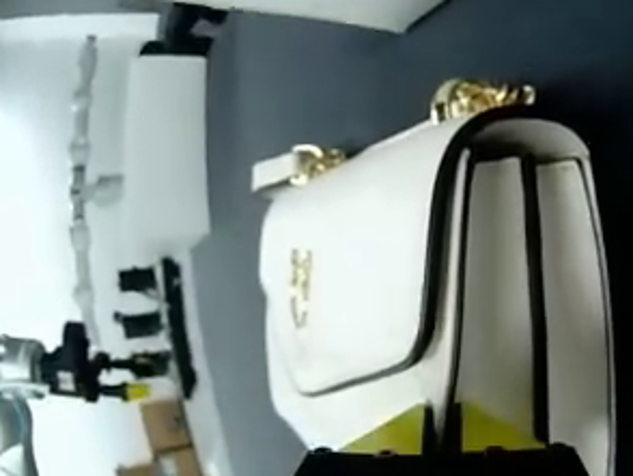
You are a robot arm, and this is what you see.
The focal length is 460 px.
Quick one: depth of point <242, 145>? 20.7 in
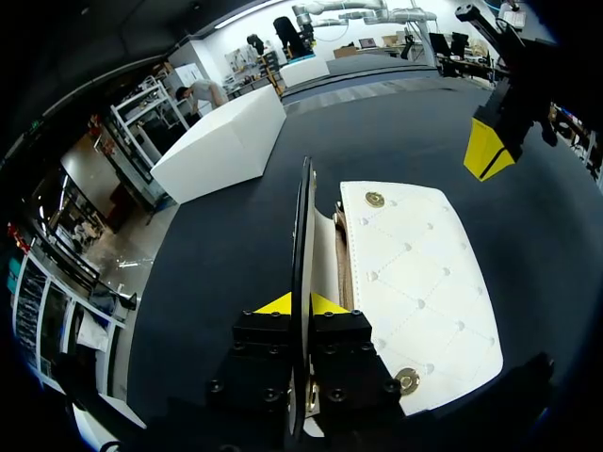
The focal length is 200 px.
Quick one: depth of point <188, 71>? 115.9 in
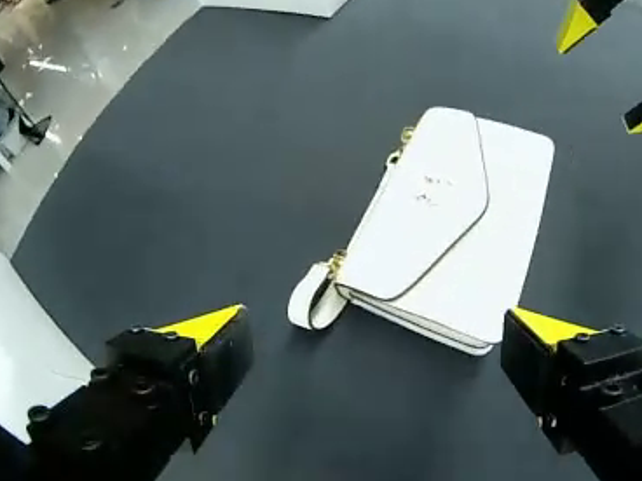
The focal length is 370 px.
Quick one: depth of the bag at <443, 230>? 10.7 in
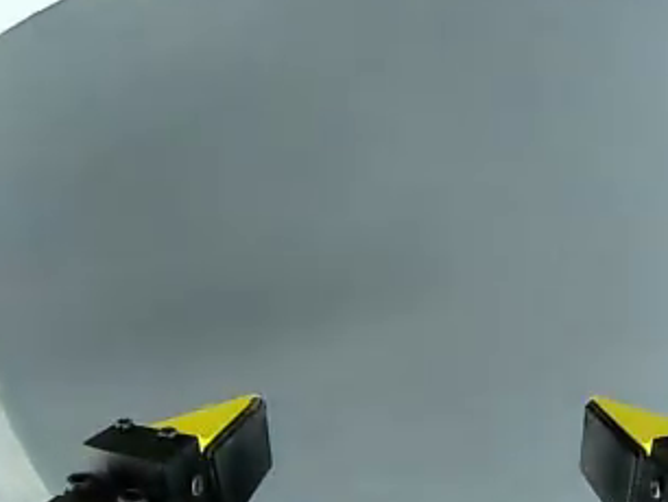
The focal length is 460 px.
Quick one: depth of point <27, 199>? 9.3 in
